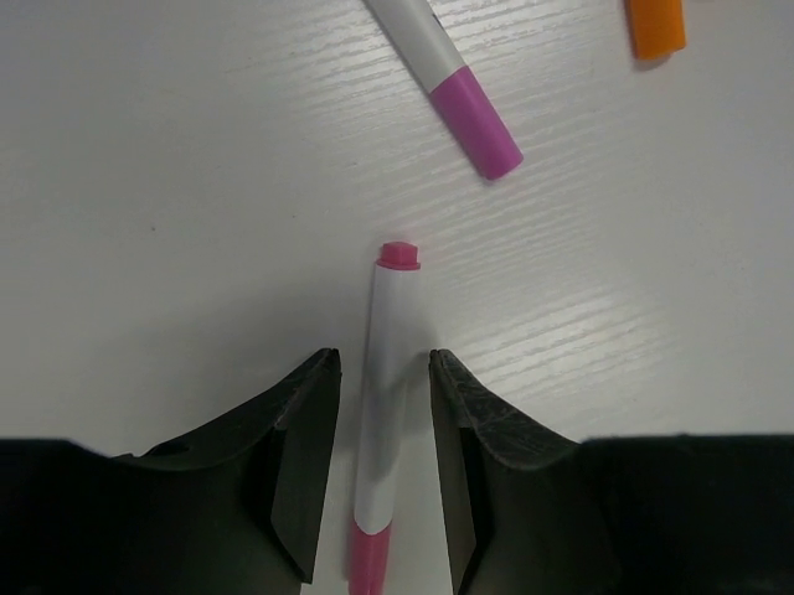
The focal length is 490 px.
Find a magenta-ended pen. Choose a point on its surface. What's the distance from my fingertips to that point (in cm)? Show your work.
Where the fingertips would meet: at (381, 357), depth ≈ 14.9 cm
Magenta-ended pen: at (412, 25), depth ≈ 12.8 cm
Forward = object depth - fingertip depth = 12.8 - 14.9 = -2.1 cm
Right of the fingertips ≈ 0.9 cm
Down from the fingertips ≈ -9.1 cm
Total distance = sqrt(forward^2 + right^2 + down^2) = sqrt((-2.1)^2 + 0.9^2 + (-9.1)^2) = 9.4 cm
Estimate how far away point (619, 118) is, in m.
0.143
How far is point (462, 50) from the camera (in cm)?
13.4
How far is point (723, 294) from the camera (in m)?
0.159
